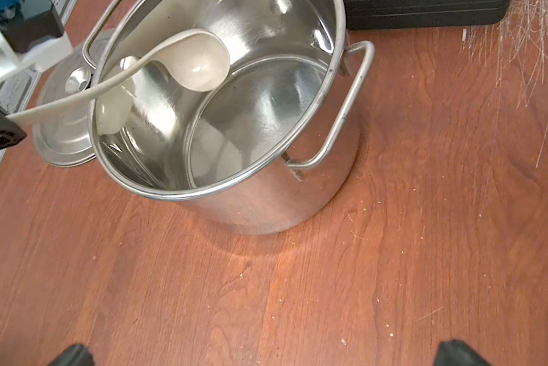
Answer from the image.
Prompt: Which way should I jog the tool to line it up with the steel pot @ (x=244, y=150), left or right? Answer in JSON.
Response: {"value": "left"}

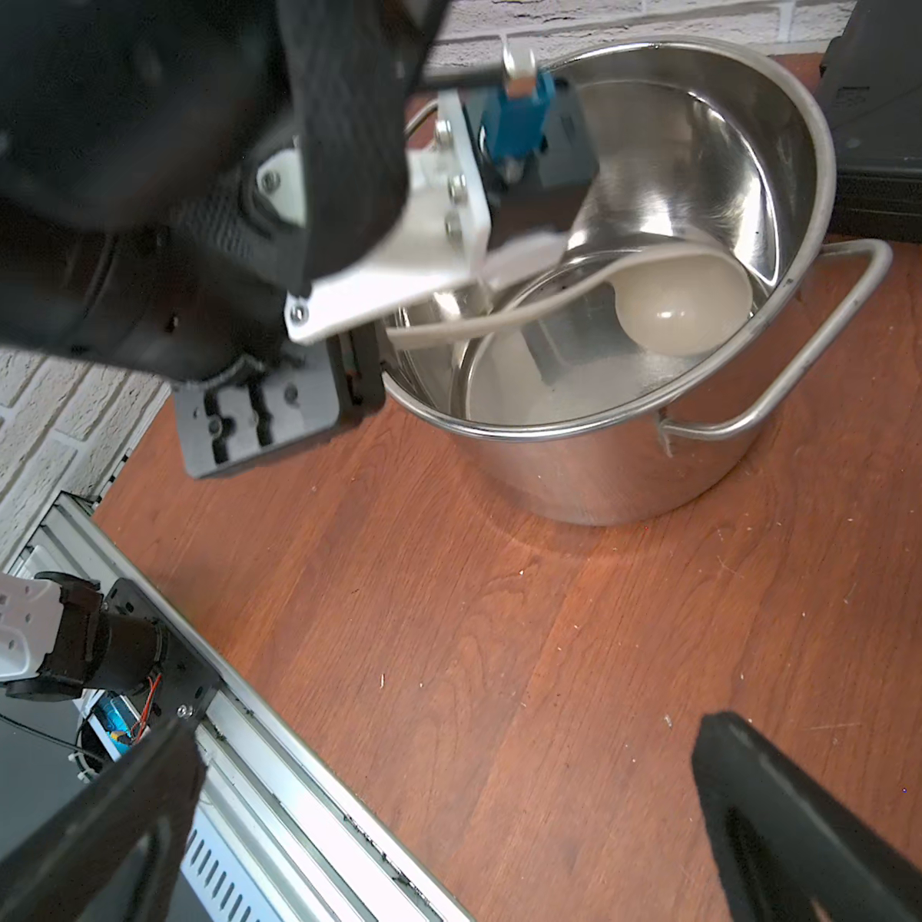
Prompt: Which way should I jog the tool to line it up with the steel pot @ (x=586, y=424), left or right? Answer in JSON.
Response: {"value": "right"}

